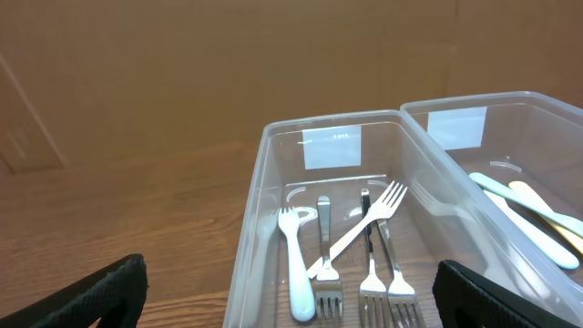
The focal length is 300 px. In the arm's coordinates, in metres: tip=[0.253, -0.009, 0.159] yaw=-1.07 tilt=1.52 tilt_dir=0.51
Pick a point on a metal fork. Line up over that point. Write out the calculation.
Metal fork: at (326, 283)
Spot straight below the gripper: below the image
Gap right in the image ≈ 0.016 m
Gap up in the image ≈ 0.127 m
Image right, in the arm's axes = (cos(yaw), sin(yaw)) = (cos(-1.07), sin(-1.07)) = (0.480, -0.877)
Image up, in the arm's axes = (-sin(yaw), cos(yaw)) = (0.877, 0.480)
Move = gap right * image right + gap up * image up = 0.016 * (0.480, -0.877) + 0.127 * (0.877, 0.480) = (0.119, 0.047) m
Goal = tip + move = (0.253, -0.009) + (0.119, 0.047) = (0.372, 0.038) m
Distance to move = sqrt(0.119^2 + 0.047^2) = 0.128 m
Lined up before the move (within 0.02 m)? 0.128 >= 0.02, so no
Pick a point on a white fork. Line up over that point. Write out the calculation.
White fork: at (383, 209)
Spot straight below the gripper: below the image
Gap right in the image ≈ 0.099 m
Gap up in the image ≈ 0.232 m
Image right, in the arm's axes = (cos(yaw), sin(yaw)) = (cos(-1.07), sin(-1.07)) = (0.480, -0.877)
Image up, in the arm's axes = (-sin(yaw), cos(yaw)) = (0.877, 0.480)
Move = gap right * image right + gap up * image up = 0.099 * (0.480, -0.877) + 0.232 * (0.877, 0.480) = (0.251, 0.025) m
Goal = tip + move = (0.253, -0.009) + (0.251, 0.025) = (0.504, 0.016) m
Distance to move = sqrt(0.251^2 + 0.025^2) = 0.252 m
Lined up before the move (within 0.02 m)? 0.252 >= 0.02, so no
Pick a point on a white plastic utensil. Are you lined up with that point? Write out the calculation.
White plastic utensil: at (302, 303)
Spot straight below the gripper: below the image
Gap right in the image ≈ -0.008 m
Gap up in the image ≈ 0.105 m
Image right, in the arm's axes = (cos(yaw), sin(yaw)) = (cos(-1.07), sin(-1.07)) = (0.480, -0.877)
Image up, in the arm's axes = (-sin(yaw), cos(yaw)) = (0.877, 0.480)
Move = gap right * image right + gap up * image up = -0.008 * (0.480, -0.877) + 0.105 * (0.877, 0.480) = (0.088, 0.057) m
Goal = tip + move = (0.253, -0.009) + (0.088, 0.057) = (0.341, 0.048) m
Distance to move = sqrt(0.088^2 + 0.057^2) = 0.105 m
Lined up (within 0.02 m)? 0.105 >= 0.02, so no
